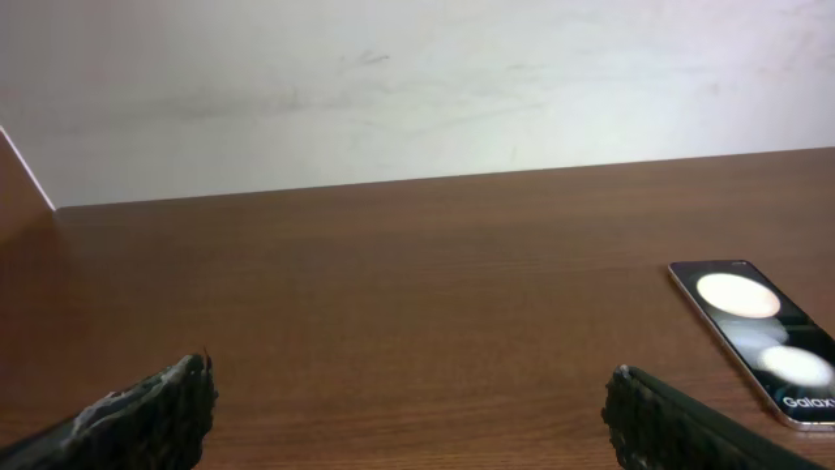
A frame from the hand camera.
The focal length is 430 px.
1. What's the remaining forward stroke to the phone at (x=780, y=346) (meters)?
The phone at (x=780, y=346): 0.162 meters.
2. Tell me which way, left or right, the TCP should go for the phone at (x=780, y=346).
Right.
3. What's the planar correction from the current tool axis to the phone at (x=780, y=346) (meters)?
Move the gripper 0.257 meters to the right and 0.129 meters down.
